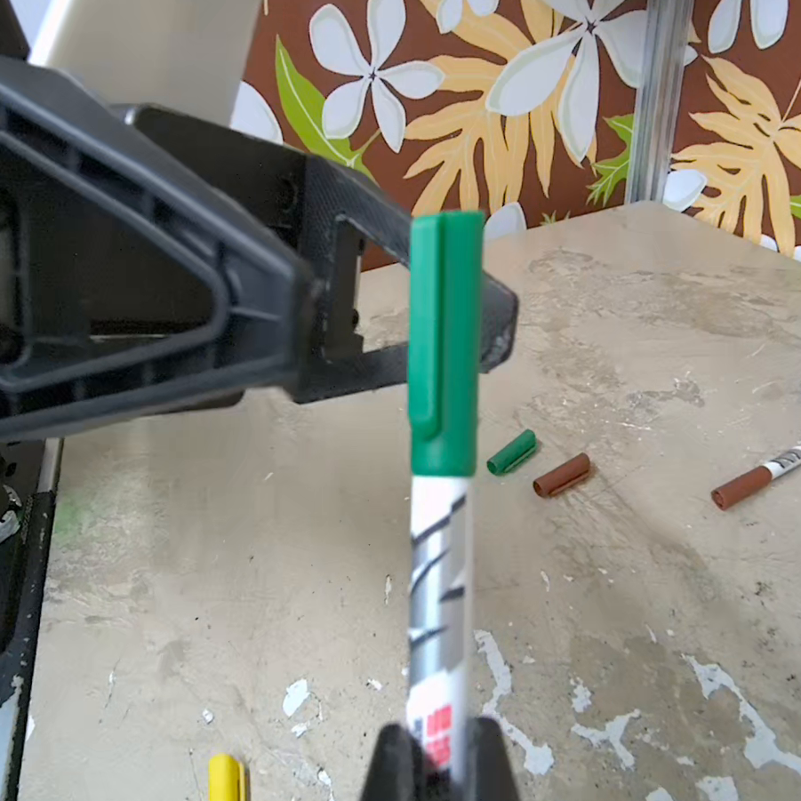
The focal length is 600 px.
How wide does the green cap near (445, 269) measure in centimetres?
1.1 centimetres
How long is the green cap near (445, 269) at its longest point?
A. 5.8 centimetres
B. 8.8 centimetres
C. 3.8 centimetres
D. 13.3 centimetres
C. 3.8 centimetres
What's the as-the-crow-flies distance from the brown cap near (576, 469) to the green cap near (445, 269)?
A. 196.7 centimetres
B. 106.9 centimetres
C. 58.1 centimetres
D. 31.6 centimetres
D. 31.6 centimetres
